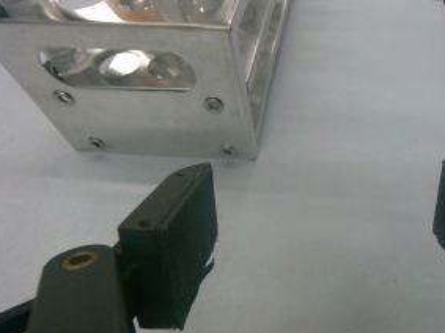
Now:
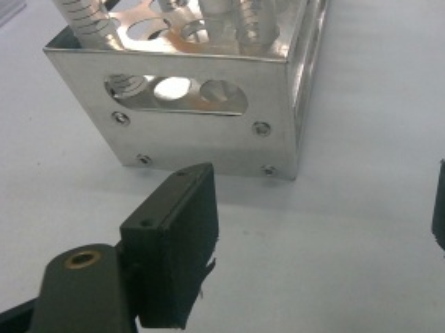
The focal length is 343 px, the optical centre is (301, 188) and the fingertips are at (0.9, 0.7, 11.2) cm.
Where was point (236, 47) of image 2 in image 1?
[179, 15]
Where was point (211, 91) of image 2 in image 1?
[159, 66]
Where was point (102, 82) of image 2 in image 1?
[40, 57]
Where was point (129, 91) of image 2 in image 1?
[73, 68]
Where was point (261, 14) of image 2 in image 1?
out of view
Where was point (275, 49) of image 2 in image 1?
[219, 16]
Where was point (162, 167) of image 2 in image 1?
[118, 151]
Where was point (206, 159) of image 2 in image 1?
[163, 140]
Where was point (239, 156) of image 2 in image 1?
[195, 135]
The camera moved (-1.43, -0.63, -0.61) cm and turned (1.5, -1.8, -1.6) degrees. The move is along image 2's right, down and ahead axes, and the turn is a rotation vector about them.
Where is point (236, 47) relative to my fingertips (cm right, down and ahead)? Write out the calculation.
Match in image 1: (179, 15)
Lens distortion: small
Without the rotation = (179, 15) rotated by (-1.5, 1.8, 1.6) degrees = (197, 25)
Parallax in x = 197 - 236 = -39 px
Pixels from centre = 197 - 301 = -104 px
Depth = (focal length × move right - pixels from centre × move ahead) / parallax = (343 × (-1.43) - (-104) × (-0.61)) / (-39) = (-490.49 - 63.44) / (-39) = -553.93 / (-39) = 14.2 cm
Right of the camera = (x - centre x) × depth / focal length = (236 - 301) × 14.2 / 343 = -2.7 cm
Down from the camera = (y - centre y) × depth / focal length = (47 - 188) × 14.2 / 343 = -5.8 cm
From the fingertips = (right, down, depth) - fingertips = (-2.7, -5.8, 14.2) - (0.9, 0.7, 11.2) = (-3.6, -6.5, 3.0) cm
Would closing now pinch that exact spot? no
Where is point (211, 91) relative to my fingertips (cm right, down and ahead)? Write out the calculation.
Match in image 1: (159, 66)
Lens distortion: small
Without the rotation = (159, 66) rotated by (-1.5, 1.8, 1.6) degrees = (176, 74)
Parallax in x = 176 - 211 = -35 px
Pixels from centre = 176 - 301 = -125 px
Depth = (focal length × move right - pixels from centre × move ahead) / parallax = (343 × (-1.43) - (-125) × (-0.61)) / (-35) = (-490.49 - 76.25) / (-35) = -566.74 / (-35) = 16.2 cm
Right of the camera = (x - centre x) × depth / focal length = (211 - 301) × 16.2 / 343 = -4.3 cm
Down from the camera = (y - centre y) × depth / focal length = (91 - 188) × 16.2 / 343 = -4.6 cm
From the fingertips = (right, down, depth) - fingertips = (-4.3, -4.6, 16.2) - (0.9, 0.7, 11.2) = (-5.2, -5.3, 5.0) cm
Would closing now pinch that exact spot? no
